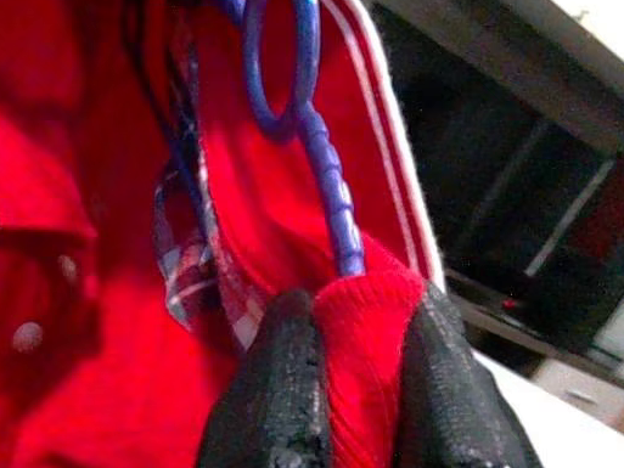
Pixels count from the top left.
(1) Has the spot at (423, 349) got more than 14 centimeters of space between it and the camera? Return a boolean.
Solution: false
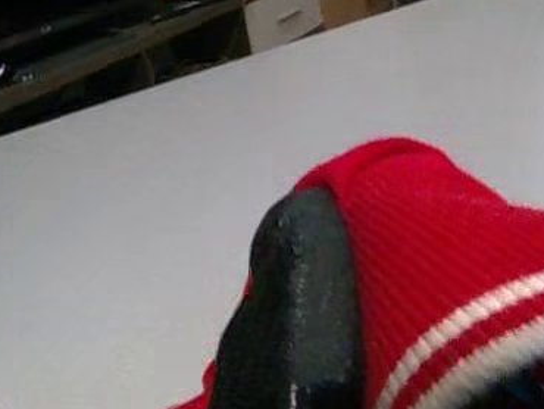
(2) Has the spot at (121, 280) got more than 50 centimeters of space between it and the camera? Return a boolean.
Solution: false
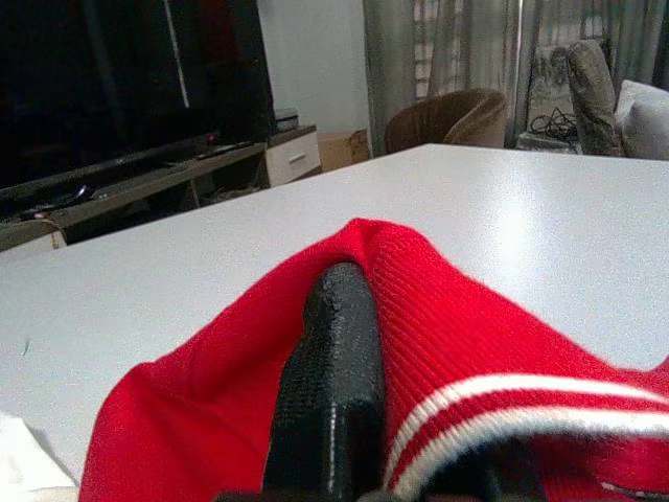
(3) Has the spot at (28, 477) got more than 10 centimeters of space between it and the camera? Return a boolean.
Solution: true
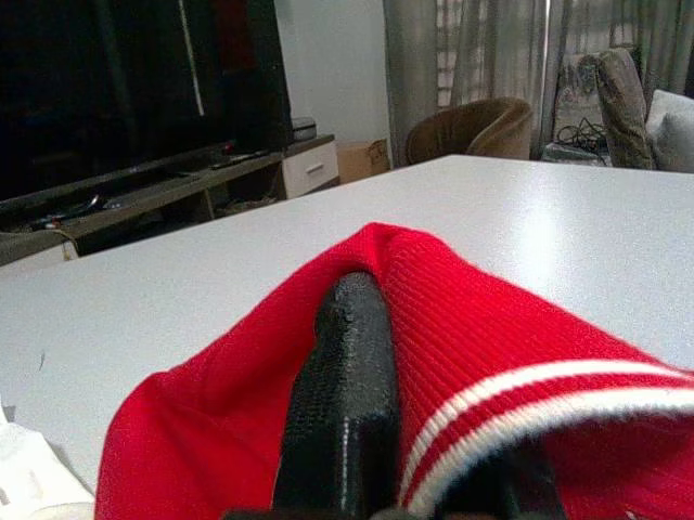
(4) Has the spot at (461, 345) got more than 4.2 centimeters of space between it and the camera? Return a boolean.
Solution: true
